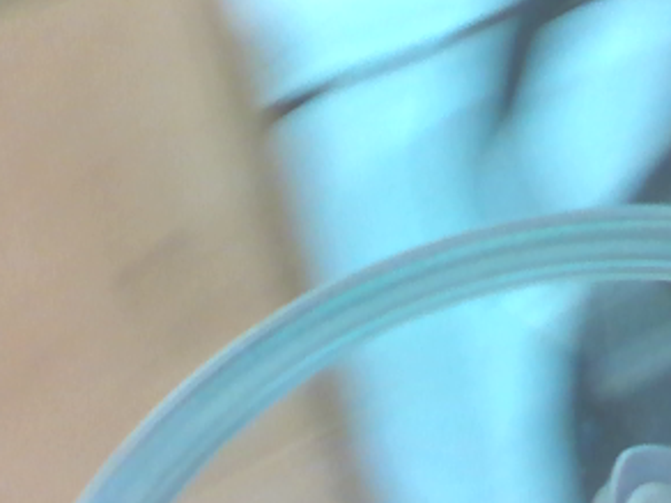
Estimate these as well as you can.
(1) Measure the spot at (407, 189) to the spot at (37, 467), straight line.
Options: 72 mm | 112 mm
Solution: 112 mm
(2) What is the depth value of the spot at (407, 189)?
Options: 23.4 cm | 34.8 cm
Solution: 34.8 cm
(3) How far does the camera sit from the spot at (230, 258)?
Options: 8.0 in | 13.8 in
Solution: 13.8 in
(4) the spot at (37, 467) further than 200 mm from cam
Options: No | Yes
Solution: Yes
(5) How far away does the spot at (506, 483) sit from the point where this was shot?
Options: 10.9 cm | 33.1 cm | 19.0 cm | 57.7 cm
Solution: 33.1 cm
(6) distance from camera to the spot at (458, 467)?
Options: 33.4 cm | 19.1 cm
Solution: 33.4 cm
